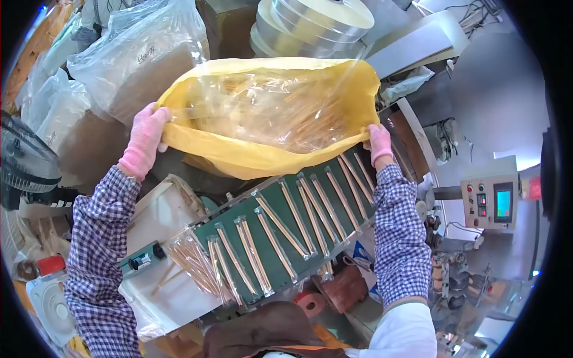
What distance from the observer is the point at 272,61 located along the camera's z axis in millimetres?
337

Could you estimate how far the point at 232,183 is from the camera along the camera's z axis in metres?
1.22

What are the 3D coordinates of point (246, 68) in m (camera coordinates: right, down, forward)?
(-0.053, -0.198, 0.300)

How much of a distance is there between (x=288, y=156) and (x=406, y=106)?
55.3 centimetres

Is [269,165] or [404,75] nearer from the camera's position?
[269,165]

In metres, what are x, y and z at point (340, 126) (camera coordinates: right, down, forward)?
(0.197, -0.143, 0.511)

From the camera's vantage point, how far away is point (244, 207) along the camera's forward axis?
0.54 meters

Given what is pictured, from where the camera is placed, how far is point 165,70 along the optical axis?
0.50 m

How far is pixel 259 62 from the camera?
1.063 ft

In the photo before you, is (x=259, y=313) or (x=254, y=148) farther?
(x=259, y=313)

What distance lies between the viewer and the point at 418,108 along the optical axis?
3.889 ft

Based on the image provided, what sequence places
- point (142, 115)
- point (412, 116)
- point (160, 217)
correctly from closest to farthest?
point (142, 115), point (412, 116), point (160, 217)

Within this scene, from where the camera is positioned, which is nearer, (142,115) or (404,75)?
(142,115)

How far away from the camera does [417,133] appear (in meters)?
0.51

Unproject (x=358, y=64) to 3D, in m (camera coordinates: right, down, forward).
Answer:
(0.219, -0.284, 0.378)

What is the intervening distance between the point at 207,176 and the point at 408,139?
45.35 inches

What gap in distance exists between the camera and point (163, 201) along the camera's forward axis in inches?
24.35

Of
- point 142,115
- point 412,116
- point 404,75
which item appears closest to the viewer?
point 142,115

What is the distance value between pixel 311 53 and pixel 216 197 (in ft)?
2.96

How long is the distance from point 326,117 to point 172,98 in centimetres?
38.1

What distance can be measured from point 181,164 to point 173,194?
0.54 m

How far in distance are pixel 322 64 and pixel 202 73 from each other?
0.27 metres

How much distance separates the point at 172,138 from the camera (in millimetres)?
263
